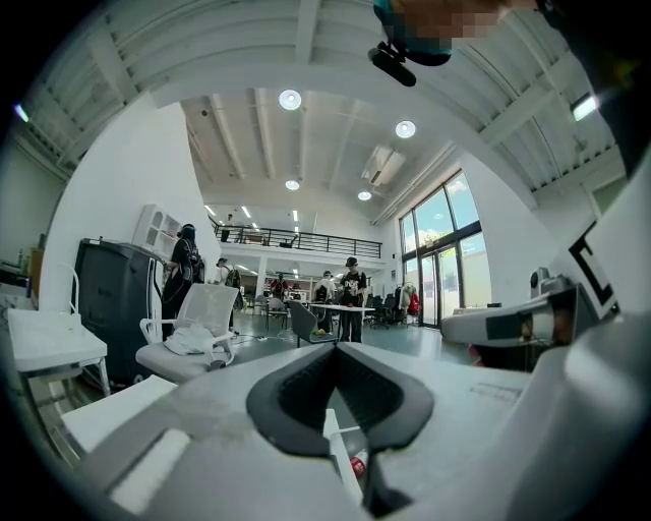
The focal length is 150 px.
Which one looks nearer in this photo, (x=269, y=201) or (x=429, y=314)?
(x=429, y=314)

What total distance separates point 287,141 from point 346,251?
465.3 centimetres

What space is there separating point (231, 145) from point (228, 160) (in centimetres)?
82.6

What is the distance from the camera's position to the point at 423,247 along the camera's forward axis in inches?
175.49

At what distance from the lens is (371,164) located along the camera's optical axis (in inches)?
161.96

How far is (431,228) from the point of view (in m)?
4.21

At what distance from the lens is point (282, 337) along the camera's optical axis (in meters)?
2.77

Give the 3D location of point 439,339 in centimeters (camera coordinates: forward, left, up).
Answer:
(268.4, -236.8, -159.4)

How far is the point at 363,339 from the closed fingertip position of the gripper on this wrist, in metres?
3.30

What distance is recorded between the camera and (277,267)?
6109 millimetres

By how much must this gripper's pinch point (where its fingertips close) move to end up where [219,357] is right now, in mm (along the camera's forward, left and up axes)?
(623, 677, -512)

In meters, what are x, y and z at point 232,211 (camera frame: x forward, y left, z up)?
(6.153, 4.431, 2.473)

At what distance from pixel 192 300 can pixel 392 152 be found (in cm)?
514.2

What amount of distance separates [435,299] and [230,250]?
282.34 inches

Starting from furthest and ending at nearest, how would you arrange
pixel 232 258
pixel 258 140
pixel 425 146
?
pixel 232 258 → pixel 258 140 → pixel 425 146

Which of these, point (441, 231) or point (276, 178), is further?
point (276, 178)

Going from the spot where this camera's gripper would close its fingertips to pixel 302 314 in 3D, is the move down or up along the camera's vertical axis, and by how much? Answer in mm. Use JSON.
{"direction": "down", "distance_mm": 442}

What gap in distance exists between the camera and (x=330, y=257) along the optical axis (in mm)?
5848

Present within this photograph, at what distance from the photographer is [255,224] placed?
6667 millimetres

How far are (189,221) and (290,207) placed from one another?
13.755 feet

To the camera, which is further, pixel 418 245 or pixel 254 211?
pixel 254 211

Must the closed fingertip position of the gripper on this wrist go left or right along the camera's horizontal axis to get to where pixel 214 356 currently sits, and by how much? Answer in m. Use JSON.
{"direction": "left", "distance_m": 0.687}

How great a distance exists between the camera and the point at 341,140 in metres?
3.99

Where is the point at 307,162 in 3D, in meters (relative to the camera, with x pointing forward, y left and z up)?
(5.069, 0.800, 3.831)

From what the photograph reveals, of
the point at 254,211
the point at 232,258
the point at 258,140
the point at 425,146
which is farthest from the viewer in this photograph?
the point at 254,211

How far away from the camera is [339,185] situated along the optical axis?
595.1 cm

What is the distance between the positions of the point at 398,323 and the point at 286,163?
279.26 inches
